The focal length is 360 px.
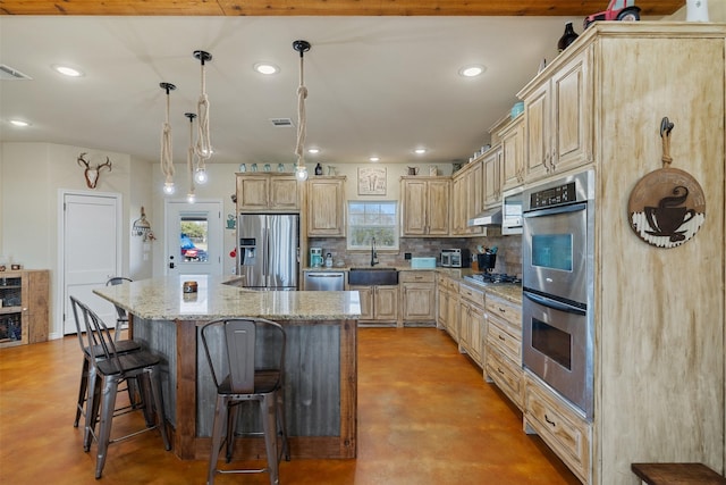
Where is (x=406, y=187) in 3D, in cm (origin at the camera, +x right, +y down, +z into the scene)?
(70, -87, 583)

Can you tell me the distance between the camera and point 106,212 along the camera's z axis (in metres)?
5.45

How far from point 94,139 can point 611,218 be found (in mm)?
5743

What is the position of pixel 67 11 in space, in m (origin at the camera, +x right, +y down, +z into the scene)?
(-1.69, -1.32, 2.09)

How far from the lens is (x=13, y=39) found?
95.0 inches

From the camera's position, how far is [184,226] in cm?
624

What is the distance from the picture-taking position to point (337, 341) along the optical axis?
89.4 inches

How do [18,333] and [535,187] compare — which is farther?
[18,333]

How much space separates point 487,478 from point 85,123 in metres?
5.13

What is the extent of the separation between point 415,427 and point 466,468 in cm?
51

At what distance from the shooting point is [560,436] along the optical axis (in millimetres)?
2037

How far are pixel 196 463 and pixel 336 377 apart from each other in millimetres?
982

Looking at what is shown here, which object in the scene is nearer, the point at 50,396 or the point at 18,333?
the point at 50,396

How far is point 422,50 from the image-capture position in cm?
255

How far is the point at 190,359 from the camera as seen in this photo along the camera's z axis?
2211 millimetres

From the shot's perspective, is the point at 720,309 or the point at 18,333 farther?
the point at 18,333

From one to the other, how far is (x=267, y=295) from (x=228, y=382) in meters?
0.81

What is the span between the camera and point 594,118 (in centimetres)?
177

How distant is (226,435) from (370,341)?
284 centimetres

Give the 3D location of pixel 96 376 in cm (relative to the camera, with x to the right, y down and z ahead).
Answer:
(-174, 88, 238)

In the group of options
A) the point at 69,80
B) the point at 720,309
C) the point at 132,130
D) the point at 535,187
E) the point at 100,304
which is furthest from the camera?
the point at 100,304

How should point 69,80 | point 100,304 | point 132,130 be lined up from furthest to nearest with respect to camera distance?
point 100,304 → point 132,130 → point 69,80

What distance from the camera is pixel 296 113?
378cm
